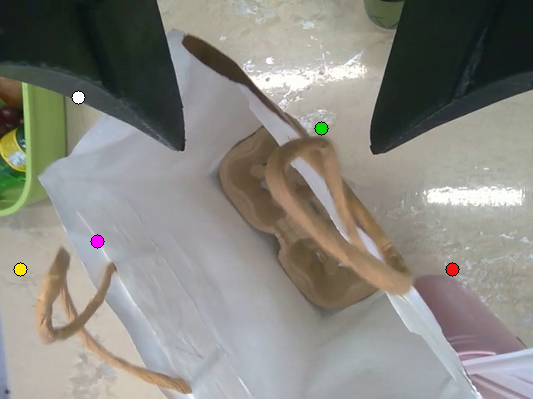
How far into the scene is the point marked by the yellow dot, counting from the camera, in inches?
Seen from the camera, the point marked by the yellow dot lies at a depth of 21.8 inches.
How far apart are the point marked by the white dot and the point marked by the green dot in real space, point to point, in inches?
The point marked by the white dot and the point marked by the green dot sit about 12.9 inches from each other.
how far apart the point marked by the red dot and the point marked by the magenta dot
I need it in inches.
The distance from the point marked by the red dot to the point marked by the magenta dot is 14.1 inches.
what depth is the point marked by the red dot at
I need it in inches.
The z-distance from the camera to the point marked by the red dot is 14.1 inches.
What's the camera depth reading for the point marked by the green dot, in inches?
The camera is separated from the point marked by the green dot by 15.2 inches.
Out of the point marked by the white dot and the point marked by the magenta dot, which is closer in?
Between the point marked by the magenta dot and the point marked by the white dot, the nearer to the camera turns out to be the point marked by the white dot.
